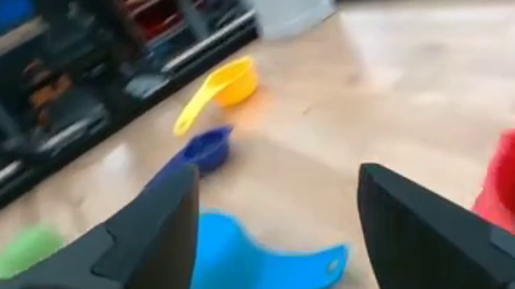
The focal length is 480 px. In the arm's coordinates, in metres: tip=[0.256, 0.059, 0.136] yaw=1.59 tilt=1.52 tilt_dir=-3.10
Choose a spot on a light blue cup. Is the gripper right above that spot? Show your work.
Light blue cup: pixel (249, 276)
Where the gripper would land: below the image
Error right in the image ≈ -0.076 m
Error up in the image ≈ 0.139 m
Image right, in the arm's axes = (cos(yaw), sin(yaw)) = (cos(1.59), sin(1.59)) = (-0.019, 1.000)
Image up, in the arm's axes = (-sin(yaw), cos(yaw)) = (-1.000, -0.019)
Move = error right * image right + error up * image up = -0.076 * (-0.019, 1.000) + 0.139 * (-1.000, -0.019) = (-0.138, -0.079) m
Goal = tip + move = (0.256, 0.059) + (-0.138, -0.079) = (0.118, -0.020) m
Length of the move = sqrt((-0.138)^2 + (-0.079)^2) = 0.159 m
Lined up (within 0.02 m)? 0.159 >= 0.02, so no
